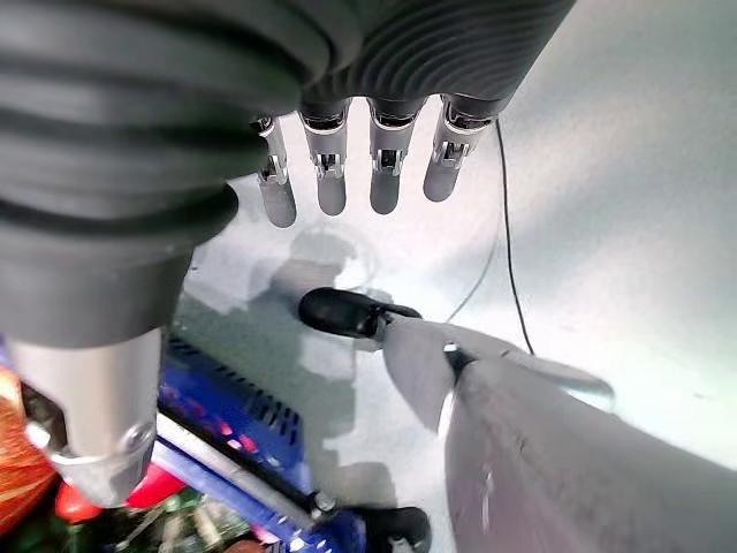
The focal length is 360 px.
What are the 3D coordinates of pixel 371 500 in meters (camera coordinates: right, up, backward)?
(0.033, -0.339, -0.596)

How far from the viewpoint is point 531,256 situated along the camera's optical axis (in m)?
0.583

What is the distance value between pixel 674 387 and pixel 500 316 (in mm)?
336

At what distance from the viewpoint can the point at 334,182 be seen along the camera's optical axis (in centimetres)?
18.2

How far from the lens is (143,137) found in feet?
0.159

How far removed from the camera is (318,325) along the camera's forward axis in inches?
21.21

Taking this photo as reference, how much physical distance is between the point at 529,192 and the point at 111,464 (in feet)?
2.052

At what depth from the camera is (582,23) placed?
0.549m

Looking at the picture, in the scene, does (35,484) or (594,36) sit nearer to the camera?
(35,484)

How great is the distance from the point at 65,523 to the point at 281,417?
0.213m

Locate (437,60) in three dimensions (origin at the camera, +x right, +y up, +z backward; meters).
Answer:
(0.017, 0.047, -0.073)

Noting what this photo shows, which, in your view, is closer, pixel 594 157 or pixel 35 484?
pixel 35 484

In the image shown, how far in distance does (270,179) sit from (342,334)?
39.0 cm

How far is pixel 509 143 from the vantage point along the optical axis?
0.562 meters

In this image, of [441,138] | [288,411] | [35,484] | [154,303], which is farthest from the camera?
[288,411]

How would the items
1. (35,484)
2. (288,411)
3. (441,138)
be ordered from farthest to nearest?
(288,411), (35,484), (441,138)

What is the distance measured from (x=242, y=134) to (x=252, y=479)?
0.237 metres

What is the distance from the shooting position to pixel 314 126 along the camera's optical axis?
0.137 meters

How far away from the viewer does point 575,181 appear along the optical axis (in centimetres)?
57.3

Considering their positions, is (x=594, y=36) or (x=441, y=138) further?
(x=594, y=36)

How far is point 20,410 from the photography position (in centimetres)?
23.4

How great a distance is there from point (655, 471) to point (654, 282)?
0.689 m

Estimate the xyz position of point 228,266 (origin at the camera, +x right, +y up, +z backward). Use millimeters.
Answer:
(-190, 42, -563)
